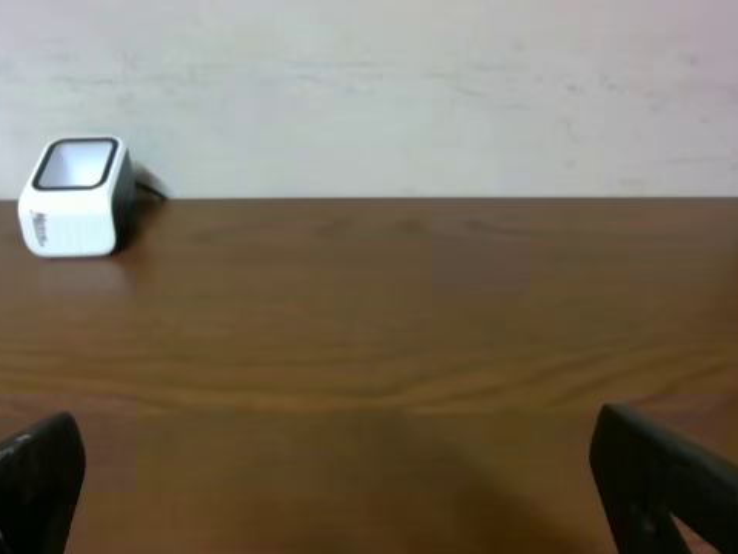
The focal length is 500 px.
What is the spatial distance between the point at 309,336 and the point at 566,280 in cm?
24.3

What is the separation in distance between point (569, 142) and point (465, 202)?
0.463ft

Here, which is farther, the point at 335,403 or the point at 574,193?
the point at 574,193

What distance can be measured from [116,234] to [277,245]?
6.27 inches

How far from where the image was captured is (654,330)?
40.8 centimetres

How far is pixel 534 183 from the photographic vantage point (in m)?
0.635

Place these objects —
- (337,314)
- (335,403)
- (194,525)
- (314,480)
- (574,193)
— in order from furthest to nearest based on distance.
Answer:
(574,193), (337,314), (335,403), (314,480), (194,525)

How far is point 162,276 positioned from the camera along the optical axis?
451 mm

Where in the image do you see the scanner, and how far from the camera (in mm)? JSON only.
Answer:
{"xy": [74, 196], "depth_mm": 445}

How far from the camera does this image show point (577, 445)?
0.305 meters

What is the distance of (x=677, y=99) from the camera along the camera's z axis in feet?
1.960

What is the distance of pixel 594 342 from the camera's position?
1.288ft

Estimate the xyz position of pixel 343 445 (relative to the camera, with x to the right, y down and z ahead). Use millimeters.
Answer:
(-16, 100, 297)

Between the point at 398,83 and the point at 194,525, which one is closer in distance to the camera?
the point at 194,525

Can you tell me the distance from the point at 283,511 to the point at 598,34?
1.858ft

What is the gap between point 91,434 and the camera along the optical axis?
293 millimetres

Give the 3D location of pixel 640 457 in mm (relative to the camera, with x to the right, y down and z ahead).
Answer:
(44, 29, 84)

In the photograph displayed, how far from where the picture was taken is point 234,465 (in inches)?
11.04
